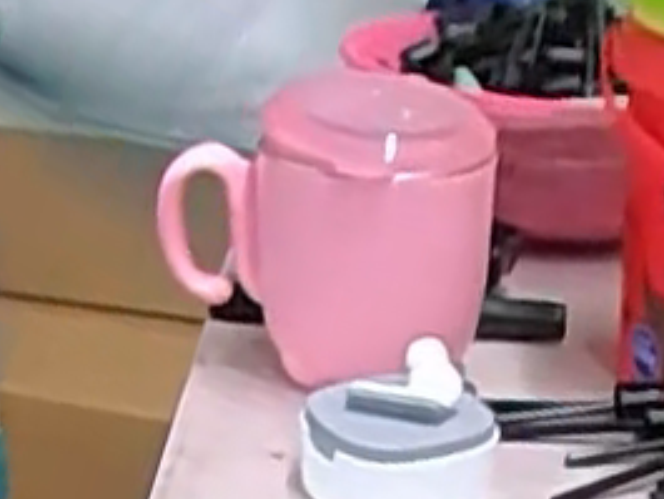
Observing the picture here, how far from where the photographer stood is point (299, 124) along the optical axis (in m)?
0.535

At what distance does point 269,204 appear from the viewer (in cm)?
54.3

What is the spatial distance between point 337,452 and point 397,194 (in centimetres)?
9.8

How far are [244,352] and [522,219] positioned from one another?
0.153m

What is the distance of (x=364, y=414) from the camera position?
0.472 meters

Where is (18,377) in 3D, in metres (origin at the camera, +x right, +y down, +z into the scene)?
(-0.302, 0.124, 1.579)

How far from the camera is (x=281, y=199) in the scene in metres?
0.539

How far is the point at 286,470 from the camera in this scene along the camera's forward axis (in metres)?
0.501

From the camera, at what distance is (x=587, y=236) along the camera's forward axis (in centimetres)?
69.3

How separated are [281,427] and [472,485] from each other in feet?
0.269

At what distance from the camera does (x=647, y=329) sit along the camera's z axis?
539 mm

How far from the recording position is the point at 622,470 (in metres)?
0.503

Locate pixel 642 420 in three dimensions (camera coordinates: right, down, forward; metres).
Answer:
(0.101, 0.055, 0.523)

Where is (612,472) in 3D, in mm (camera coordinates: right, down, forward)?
(88, 69, 502)

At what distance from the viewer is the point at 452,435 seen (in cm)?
46.8

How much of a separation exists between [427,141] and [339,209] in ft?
0.117
